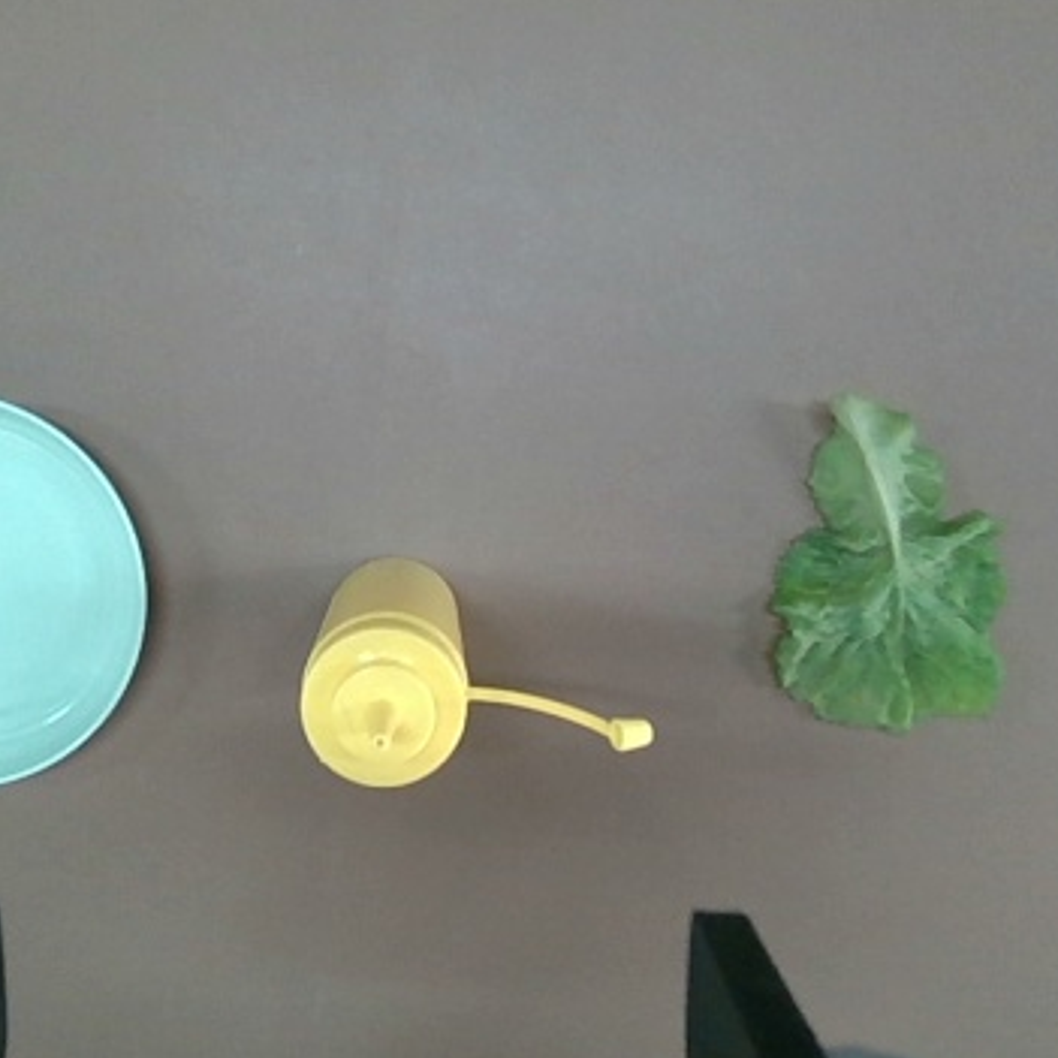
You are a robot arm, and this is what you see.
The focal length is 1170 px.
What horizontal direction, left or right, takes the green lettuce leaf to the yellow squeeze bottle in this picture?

left

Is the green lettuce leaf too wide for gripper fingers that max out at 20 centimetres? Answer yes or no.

no

